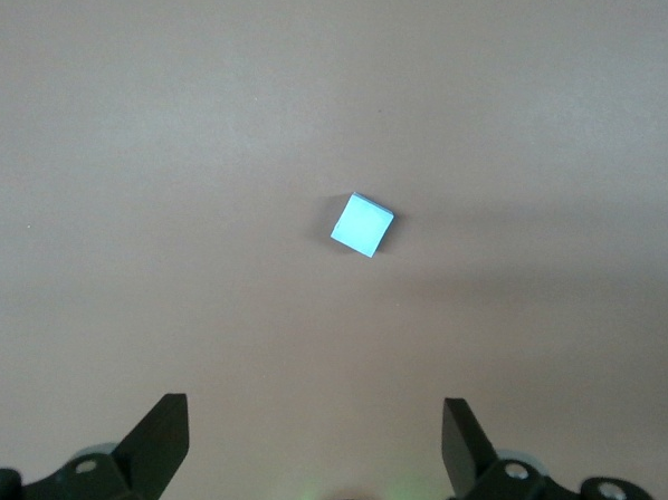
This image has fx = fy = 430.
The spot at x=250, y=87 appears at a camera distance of 587 millimetres.
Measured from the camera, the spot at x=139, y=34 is 582 millimetres away.
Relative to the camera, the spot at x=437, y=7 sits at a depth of 554 millimetres.
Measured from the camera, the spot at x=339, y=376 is 655 millimetres away.
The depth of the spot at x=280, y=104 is 588 millimetres.
